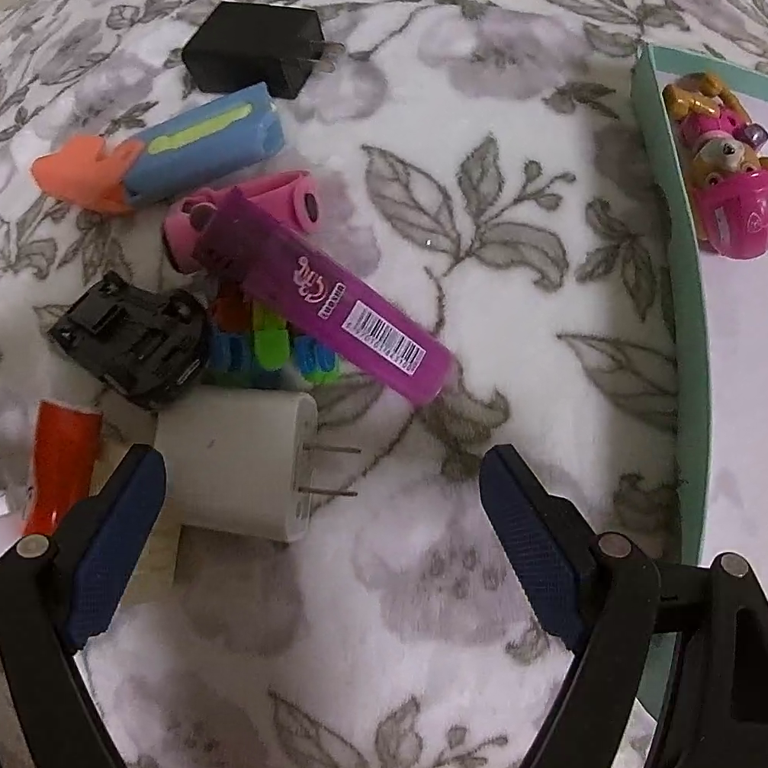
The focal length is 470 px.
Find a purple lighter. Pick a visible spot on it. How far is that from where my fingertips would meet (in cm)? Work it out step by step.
Where the fingertips would meet: pixel (322, 455), depth ≈ 12.9 cm
Purple lighter: pixel (242, 247), depth ≈ 10.8 cm
Forward = object depth − fingertip depth = 10.8 − 12.9 = -2.1 cm
Right of the fingertips ≈ -1.9 cm
Down from the fingertips ≈ -5.5 cm
Straight-line distance = √(forward² + right² + down²) = √((-2.1)² + (-1.9)² + (-5.5)²) = 6.2 cm
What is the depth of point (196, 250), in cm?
10.7
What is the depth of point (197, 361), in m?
0.125
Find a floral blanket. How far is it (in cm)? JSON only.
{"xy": [382, 653], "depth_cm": 11.7}
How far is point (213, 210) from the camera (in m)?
0.118
